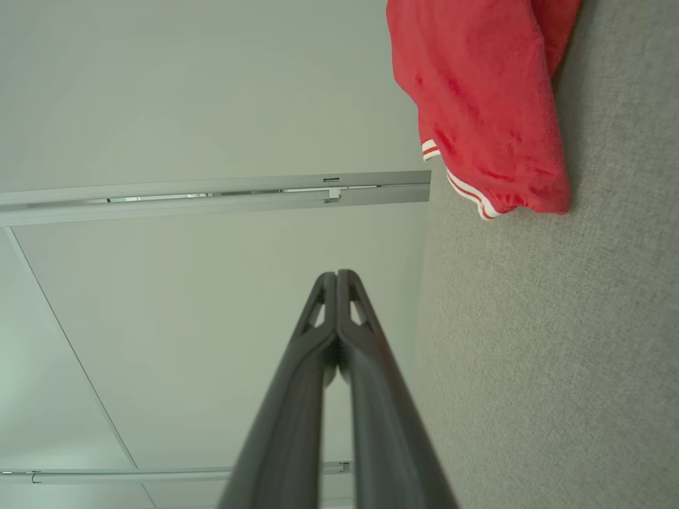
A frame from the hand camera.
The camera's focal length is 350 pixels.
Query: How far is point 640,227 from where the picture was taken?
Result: 12.9 centimetres
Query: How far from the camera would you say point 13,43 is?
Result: 47.6 centimetres
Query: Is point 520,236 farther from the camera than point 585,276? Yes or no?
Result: Yes
